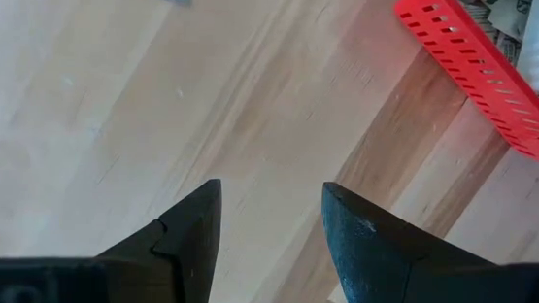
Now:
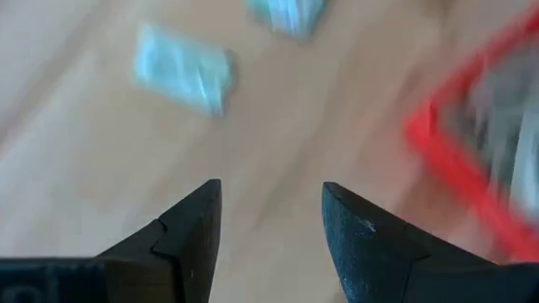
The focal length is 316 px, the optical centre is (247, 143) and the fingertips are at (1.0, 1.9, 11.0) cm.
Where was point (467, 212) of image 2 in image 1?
[467, 97]
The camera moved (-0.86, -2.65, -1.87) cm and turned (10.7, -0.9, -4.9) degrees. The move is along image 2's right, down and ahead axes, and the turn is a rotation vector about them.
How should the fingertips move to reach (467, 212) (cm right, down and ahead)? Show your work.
Match in image 1: (467, 97)
Lens distortion: small
Corrected for the turn = (467, 97) rotated by (-10.7, 0.9, 4.9) degrees = (474, 175)
Disparity in y = 175 - 212 = -37 px
Pixels from centre = 175 - 143 = 32 px
Depth = (focal length × move down - pixels from centre × move ahead) / disparity = (316 × (-2.65) - 32 × (-1.87)) / (-37) = (-837.4 - (-59.84)) / (-37) = -777.56 / (-37) = 21.0 cm
Right of the camera ≈ 14.8 cm
Down from the camera ≈ 4.6 cm
Offset = (right, down, depth) - fingertips = (14.8, 4.6, 21.0) - (1.0, 1.9, 11.0) = (13.8, 2.7, 10.0) cm
Between the fingers? no
